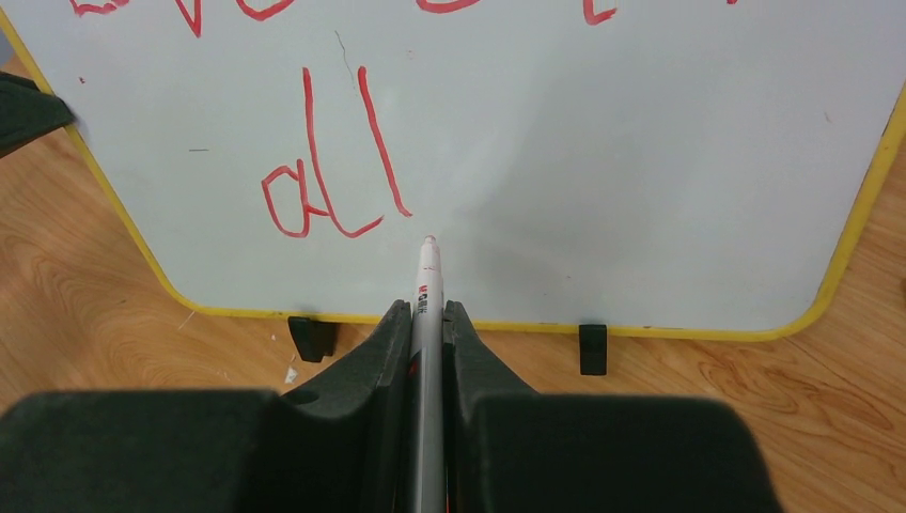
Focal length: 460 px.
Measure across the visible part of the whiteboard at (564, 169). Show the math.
Real span ≈ 34.0 cm
Endpoints: (100, 169), (885, 169)
Span in the image = 885 - 100 = 785 px
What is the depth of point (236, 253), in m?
0.250
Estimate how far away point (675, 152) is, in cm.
16.8
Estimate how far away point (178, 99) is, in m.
0.202
